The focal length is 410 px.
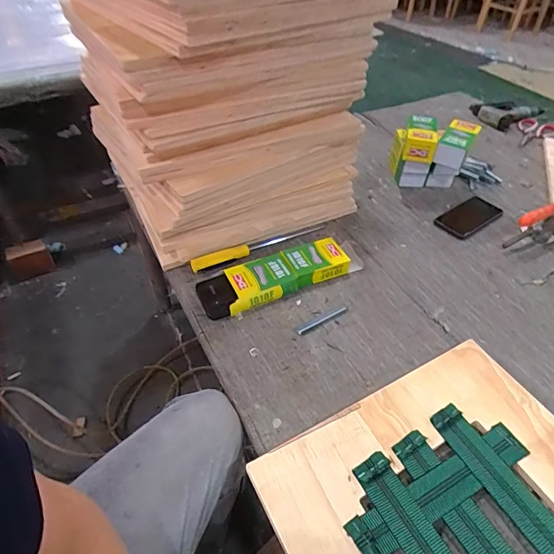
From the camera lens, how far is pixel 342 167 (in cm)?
86.1

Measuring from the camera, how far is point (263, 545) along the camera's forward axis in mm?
888

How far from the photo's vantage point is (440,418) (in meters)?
0.557

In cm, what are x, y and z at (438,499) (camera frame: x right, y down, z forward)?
(19.1, 26.3, 48.9)

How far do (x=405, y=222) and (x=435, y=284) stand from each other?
0.616ft

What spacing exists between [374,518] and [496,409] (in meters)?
0.232

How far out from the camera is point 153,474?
1.581 feet

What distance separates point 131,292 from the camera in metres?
1.385

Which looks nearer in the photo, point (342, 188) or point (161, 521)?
point (161, 521)

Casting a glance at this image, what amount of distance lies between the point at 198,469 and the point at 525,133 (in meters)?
1.239

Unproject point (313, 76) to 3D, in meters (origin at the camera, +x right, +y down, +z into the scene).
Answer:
(0.061, -0.334, 0.689)

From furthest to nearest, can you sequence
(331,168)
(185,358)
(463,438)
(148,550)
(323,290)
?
(185,358) → (331,168) → (323,290) → (463,438) → (148,550)

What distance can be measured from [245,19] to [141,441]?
0.560m

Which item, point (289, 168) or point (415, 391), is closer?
point (415, 391)

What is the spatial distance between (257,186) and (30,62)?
937mm

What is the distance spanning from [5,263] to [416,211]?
4.482ft

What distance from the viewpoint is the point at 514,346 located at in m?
0.661

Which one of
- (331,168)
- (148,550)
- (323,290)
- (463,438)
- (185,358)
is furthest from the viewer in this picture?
(185,358)

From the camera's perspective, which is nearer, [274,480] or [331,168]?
[274,480]

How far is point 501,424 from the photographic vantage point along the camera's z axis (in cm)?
55.1

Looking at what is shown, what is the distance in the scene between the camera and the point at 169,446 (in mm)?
508

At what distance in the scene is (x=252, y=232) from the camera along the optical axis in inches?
31.77

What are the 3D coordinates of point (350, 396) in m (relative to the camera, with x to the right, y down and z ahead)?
(0.105, 0.171, 0.590)
